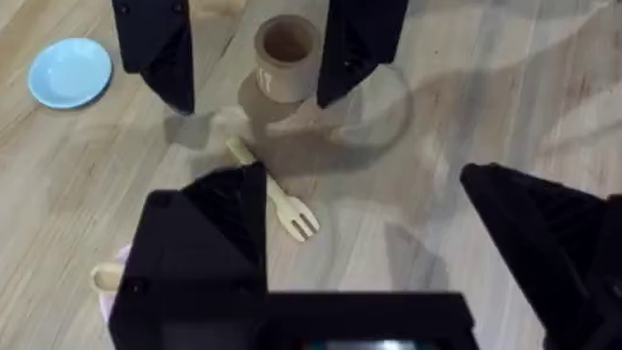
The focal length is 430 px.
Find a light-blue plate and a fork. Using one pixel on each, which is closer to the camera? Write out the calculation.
Light-blue plate: pixel (72, 70), depth ≈ 42.3 cm
Fork: pixel (296, 215), depth ≈ 36.1 cm
Compare the depths: 36.1 < 42.3
Closer to the camera: fork
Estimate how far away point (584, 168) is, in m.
0.38
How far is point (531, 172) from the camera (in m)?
0.38
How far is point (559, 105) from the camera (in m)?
0.40
